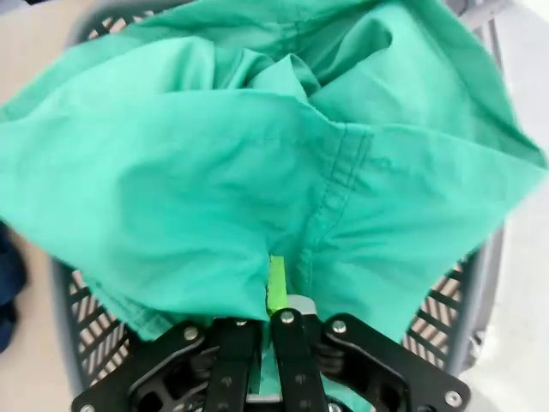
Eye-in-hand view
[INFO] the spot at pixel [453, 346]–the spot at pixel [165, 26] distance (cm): 23.4
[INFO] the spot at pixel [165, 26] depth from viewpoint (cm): 12.8
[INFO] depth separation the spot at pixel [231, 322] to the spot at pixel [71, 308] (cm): 2.3
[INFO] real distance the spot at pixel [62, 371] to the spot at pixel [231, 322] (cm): 27.8
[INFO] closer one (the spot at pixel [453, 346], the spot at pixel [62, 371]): spot at pixel [453, 346]
